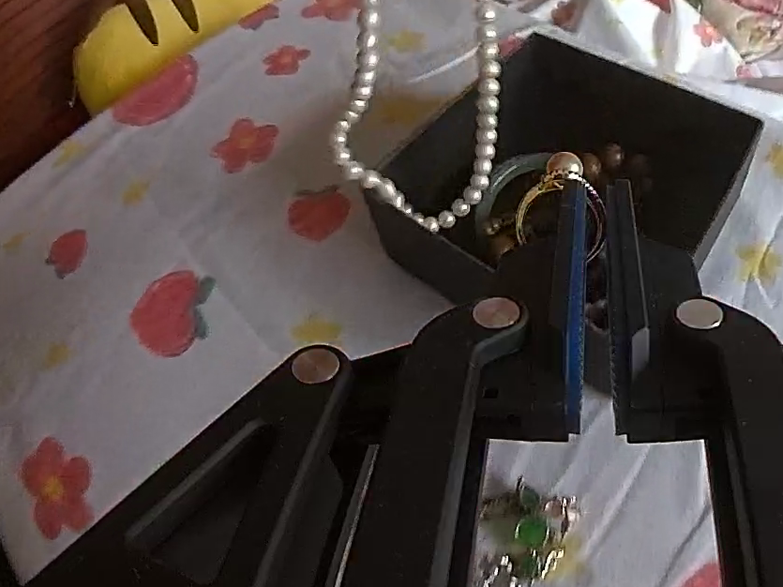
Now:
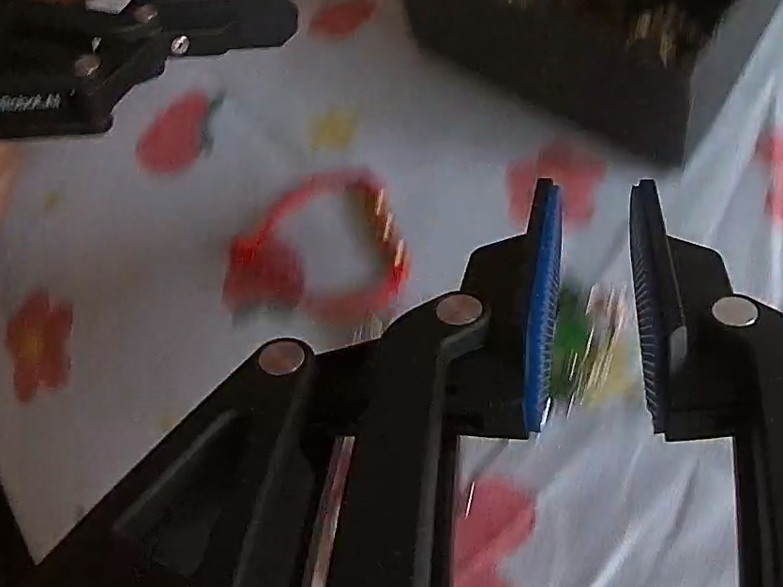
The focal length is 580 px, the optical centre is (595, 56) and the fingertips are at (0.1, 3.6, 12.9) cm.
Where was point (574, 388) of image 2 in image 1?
[535, 570]
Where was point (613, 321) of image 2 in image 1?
[565, 521]
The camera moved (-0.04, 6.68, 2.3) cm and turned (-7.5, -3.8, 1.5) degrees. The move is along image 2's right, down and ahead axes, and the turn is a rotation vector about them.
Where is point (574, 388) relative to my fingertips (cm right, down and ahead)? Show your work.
Same point in image 1: (535, 570)
Lens distortion: too large to triangulate
Depth by eye ≈ 14.3 cm
Right of the camera ≈ -0.6 cm
Down from the camera ≈ 9.3 cm
Offset = (right, down, depth) − fingertips = (-0.6, 9.3, 14.3) − (0.1, 3.6, 12.9) = (-0.7, 5.7, 1.4) cm
Between the fingers? no
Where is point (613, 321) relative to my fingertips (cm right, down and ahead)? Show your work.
Same point in image 1: (565, 521)
Lens distortion: too large to triangulate
Depth by eye ≈ 15.6 cm
Right of the camera ≈ 0.5 cm
Down from the camera ≈ 7.7 cm
Offset = (right, down, depth) − fingertips = (0.5, 7.7, 15.6) − (0.1, 3.6, 12.9) = (0.4, 4.1, 2.7) cm
Between the fingers? no
